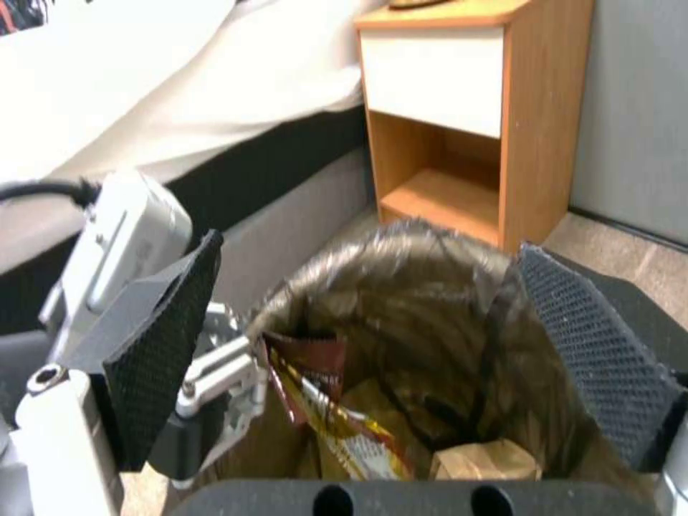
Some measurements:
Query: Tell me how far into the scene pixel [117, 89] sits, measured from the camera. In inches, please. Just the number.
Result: 23.0
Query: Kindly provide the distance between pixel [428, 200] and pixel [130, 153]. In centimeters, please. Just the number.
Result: 69.4
